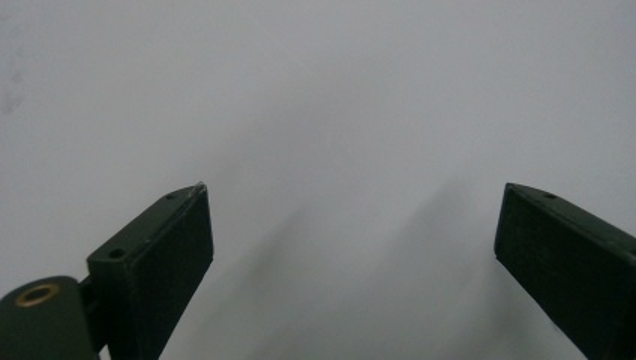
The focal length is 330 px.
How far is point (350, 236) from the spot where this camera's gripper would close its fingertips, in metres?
0.01

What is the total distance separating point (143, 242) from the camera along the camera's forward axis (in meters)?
0.07

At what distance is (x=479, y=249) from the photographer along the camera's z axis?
110mm

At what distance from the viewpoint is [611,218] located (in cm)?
10.4

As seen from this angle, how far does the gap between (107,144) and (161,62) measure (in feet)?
0.18

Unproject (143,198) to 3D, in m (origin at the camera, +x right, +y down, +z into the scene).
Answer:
(-0.076, 0.008, 0.141)

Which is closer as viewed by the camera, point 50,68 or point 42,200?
point 42,200

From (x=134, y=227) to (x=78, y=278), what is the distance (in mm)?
84

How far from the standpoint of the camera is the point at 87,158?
157 millimetres

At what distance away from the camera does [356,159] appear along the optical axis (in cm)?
13.2

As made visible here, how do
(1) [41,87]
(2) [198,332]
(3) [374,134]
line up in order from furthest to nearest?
(1) [41,87] → (3) [374,134] → (2) [198,332]

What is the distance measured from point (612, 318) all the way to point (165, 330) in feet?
0.29

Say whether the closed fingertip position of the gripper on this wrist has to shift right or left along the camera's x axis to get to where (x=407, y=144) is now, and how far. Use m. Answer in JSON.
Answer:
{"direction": "right", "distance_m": 0.026}

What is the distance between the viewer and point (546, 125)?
12.5cm

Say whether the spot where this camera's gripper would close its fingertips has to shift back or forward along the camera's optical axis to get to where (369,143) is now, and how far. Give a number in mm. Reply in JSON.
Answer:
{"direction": "forward", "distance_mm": 21}

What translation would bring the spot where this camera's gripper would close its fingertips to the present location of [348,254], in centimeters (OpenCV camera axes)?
(0.1, 1.9, 0.3)

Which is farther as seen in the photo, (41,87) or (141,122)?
(41,87)

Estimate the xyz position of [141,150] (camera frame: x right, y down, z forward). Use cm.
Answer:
(-8.3, -1.4, 15.3)

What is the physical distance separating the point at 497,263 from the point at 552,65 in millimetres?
90

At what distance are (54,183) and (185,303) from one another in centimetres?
12.2

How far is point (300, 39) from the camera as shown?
0.17 meters

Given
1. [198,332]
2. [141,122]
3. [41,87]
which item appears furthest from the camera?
[41,87]

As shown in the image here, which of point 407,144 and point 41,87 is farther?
point 41,87

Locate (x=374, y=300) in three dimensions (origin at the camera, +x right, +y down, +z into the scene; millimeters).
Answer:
(19, 40, 108)

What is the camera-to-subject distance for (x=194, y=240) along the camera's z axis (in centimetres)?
8.3

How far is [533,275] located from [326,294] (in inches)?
2.44

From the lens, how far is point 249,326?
4.39 inches
